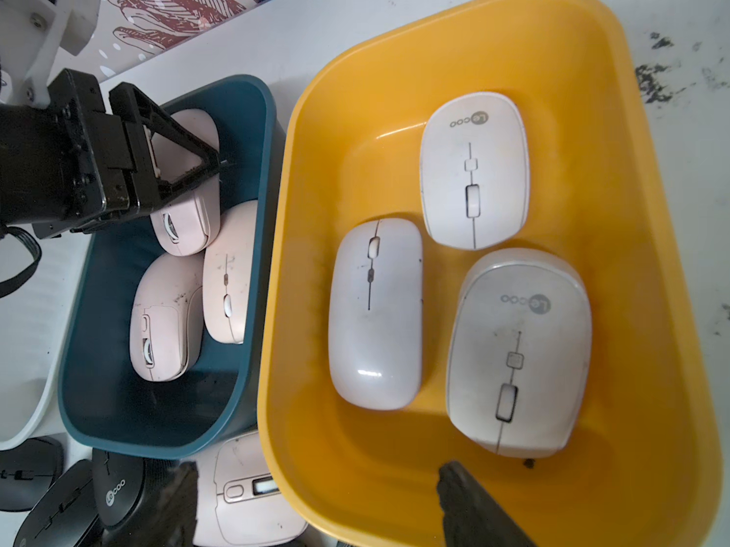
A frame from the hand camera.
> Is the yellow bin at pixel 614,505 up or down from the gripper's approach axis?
Down
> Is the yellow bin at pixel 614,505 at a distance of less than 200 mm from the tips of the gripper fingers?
Yes
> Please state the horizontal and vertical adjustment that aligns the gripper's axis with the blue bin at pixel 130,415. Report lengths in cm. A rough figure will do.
15 cm left, 11 cm down
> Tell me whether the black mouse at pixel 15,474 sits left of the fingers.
Yes
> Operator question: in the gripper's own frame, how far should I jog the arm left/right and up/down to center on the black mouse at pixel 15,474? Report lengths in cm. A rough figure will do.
27 cm left, 18 cm down
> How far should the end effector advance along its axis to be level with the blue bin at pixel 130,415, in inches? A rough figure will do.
5 in
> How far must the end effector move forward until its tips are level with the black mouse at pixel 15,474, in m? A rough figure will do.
0.13 m
